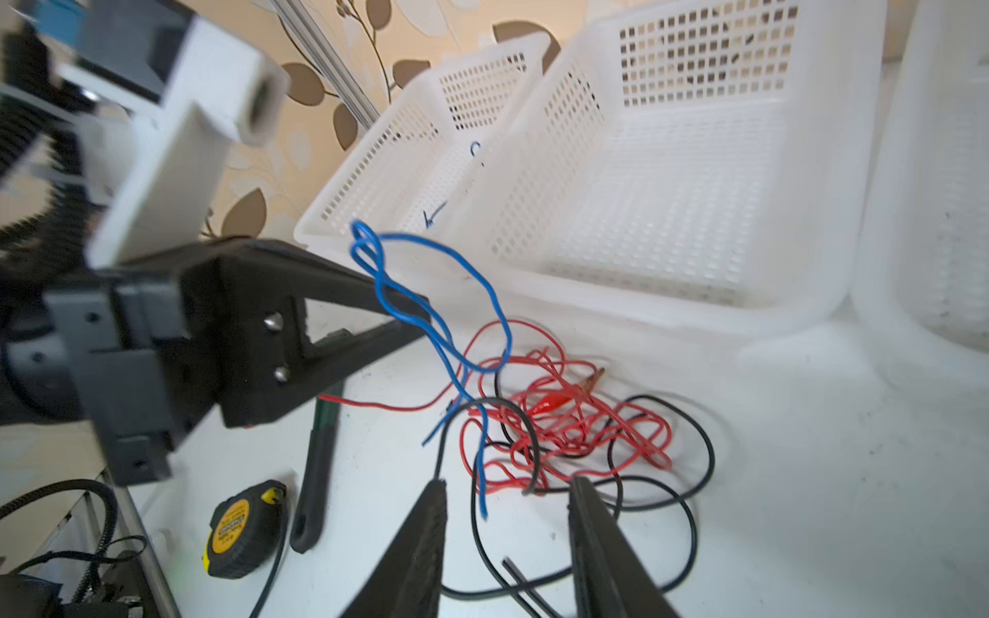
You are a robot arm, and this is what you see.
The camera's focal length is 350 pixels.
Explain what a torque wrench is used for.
A torque wrench is used to tighten a bolt or nut to a specific torque.
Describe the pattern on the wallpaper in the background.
leaves on thin branches
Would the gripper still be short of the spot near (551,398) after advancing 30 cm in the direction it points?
No.
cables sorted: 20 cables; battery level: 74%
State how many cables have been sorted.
20 cables
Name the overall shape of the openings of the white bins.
rectangular with rounded corners
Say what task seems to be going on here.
sorting cables by colour into bins
